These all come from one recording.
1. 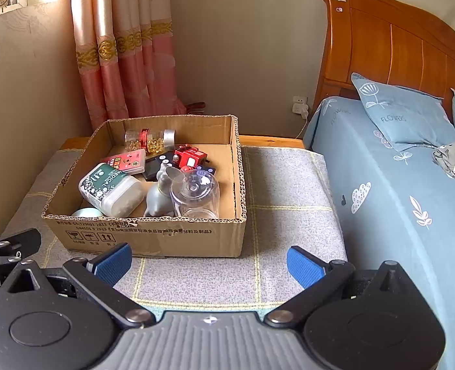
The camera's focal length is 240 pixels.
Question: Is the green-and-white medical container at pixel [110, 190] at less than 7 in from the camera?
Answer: no

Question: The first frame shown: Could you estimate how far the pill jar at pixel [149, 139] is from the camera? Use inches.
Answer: 15.9

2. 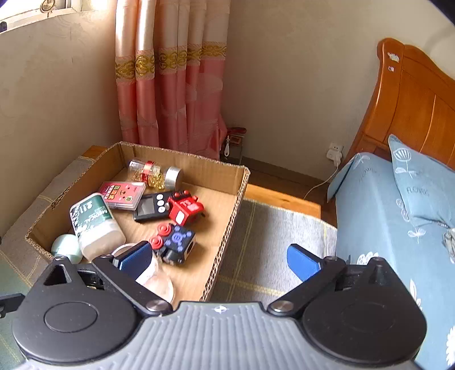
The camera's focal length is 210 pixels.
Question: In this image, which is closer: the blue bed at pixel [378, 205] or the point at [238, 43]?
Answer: blue bed at pixel [378, 205]

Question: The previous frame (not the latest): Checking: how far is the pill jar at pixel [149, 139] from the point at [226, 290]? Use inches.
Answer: 11.1

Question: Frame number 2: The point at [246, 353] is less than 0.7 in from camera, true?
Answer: no

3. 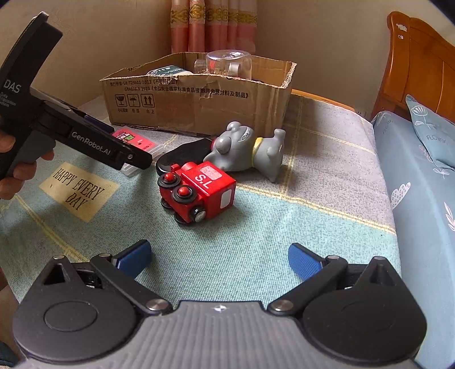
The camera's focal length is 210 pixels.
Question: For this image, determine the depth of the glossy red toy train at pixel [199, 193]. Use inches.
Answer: 6.2

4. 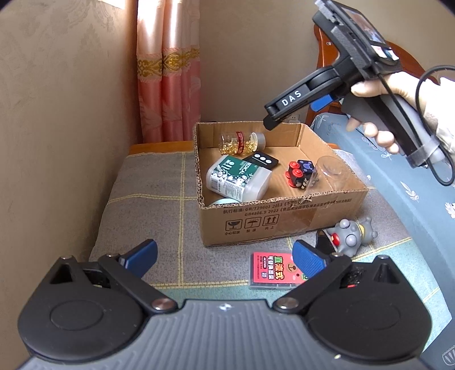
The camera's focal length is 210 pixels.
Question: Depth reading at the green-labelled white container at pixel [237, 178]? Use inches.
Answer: 11.7

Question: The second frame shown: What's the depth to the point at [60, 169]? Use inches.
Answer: 15.9

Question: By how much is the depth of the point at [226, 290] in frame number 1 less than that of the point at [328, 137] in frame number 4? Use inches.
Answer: 30.1

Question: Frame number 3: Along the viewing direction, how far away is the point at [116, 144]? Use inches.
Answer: 5.5

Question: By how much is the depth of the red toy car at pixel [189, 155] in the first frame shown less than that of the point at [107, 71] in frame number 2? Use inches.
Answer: 3.1

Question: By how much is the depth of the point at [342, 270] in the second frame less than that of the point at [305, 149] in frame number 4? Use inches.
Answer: 14.9

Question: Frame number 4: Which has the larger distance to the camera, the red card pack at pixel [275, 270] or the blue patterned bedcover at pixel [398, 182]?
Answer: blue patterned bedcover

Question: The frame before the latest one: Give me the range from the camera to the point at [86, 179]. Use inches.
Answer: 8.0

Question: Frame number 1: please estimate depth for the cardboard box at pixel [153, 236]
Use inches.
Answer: 10.1

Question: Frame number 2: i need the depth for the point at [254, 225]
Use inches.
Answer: 13.5

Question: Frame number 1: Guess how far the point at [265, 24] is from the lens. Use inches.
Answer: 38.5

